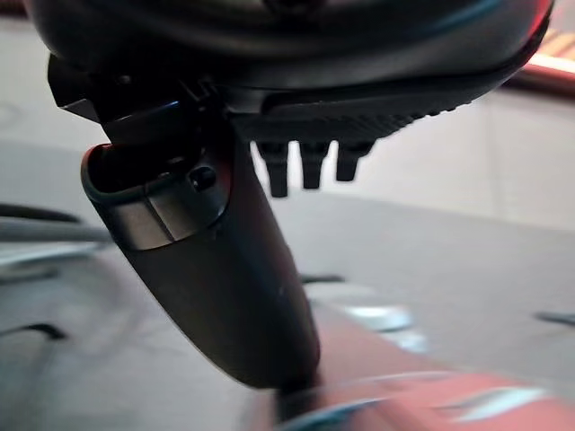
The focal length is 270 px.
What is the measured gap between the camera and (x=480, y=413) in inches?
5.19

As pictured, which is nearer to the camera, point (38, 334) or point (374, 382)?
point (374, 382)

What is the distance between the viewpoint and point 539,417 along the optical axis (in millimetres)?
136

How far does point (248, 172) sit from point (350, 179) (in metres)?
0.090

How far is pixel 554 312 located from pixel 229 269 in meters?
0.776

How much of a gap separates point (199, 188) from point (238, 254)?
0.017 meters

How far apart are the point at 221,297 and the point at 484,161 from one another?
746 millimetres

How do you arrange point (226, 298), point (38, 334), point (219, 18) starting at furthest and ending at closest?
point (38, 334) → point (226, 298) → point (219, 18)

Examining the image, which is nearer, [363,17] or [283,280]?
[363,17]

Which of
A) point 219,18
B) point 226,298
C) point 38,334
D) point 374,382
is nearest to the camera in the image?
point 219,18

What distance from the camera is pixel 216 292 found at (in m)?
0.065

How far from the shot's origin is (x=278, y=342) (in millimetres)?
80

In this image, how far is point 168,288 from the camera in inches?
2.60

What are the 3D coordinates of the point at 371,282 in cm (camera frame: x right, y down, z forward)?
(16.8, 11.7, 53.5)

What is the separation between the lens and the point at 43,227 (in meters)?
0.359

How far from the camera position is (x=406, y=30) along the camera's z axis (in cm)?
4.5

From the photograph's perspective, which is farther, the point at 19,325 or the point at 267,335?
the point at 19,325

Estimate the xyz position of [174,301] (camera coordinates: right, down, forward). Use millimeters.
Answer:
(-28, 20, 69)

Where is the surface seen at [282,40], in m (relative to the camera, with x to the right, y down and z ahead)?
(-0.001, -0.031, 0.047)

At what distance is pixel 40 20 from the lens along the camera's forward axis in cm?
4.2

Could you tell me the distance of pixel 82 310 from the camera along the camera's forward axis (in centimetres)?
51.8

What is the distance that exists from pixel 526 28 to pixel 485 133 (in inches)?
29.64

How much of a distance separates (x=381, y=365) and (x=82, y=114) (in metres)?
0.181
